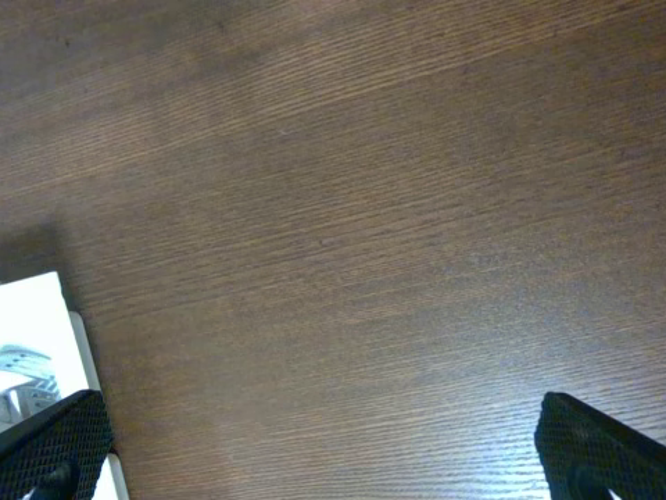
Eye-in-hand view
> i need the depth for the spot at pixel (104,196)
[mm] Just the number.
305
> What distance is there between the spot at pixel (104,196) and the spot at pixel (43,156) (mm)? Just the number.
55
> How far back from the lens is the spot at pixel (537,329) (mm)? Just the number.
278
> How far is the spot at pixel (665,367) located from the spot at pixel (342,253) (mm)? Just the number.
204
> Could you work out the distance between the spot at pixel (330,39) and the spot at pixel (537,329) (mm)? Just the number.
222
